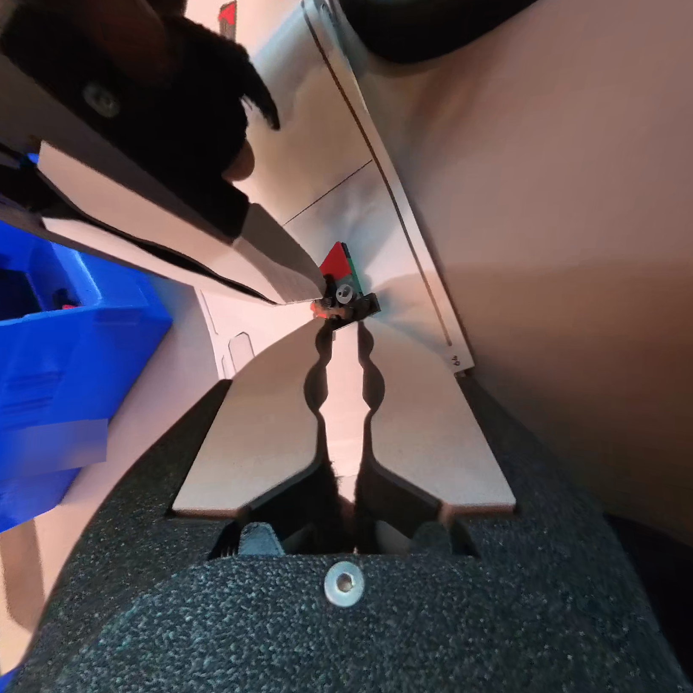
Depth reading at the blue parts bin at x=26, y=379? 17.3 centimeters
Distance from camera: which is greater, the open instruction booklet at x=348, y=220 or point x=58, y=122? the open instruction booklet at x=348, y=220
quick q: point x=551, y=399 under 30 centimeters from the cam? yes
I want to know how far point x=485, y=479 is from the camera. 6.8 centimeters
